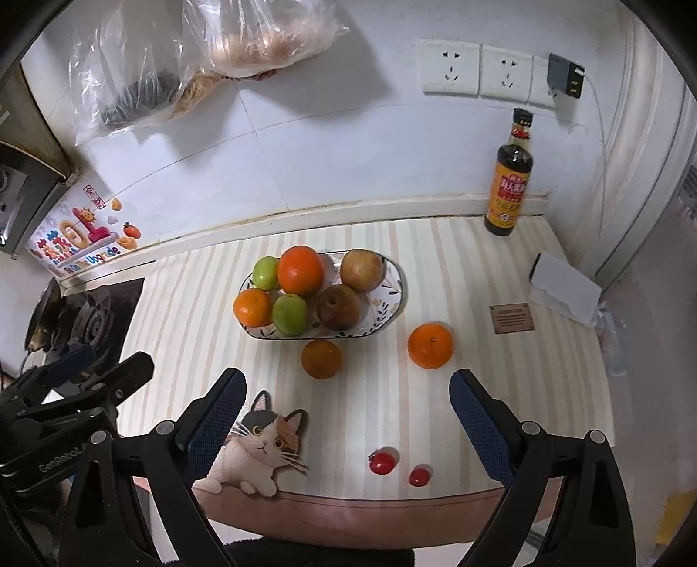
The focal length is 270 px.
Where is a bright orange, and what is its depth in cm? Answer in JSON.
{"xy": [429, 345], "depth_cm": 33.2}
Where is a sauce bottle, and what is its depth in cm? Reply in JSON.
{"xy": [514, 162], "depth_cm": 32.2}
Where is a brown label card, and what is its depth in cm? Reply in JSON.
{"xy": [514, 317], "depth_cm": 37.1}
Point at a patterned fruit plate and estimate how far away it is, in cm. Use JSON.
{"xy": [381, 304], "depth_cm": 41.5}
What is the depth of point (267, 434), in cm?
34.8
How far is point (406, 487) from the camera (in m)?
0.281
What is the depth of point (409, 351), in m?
0.358
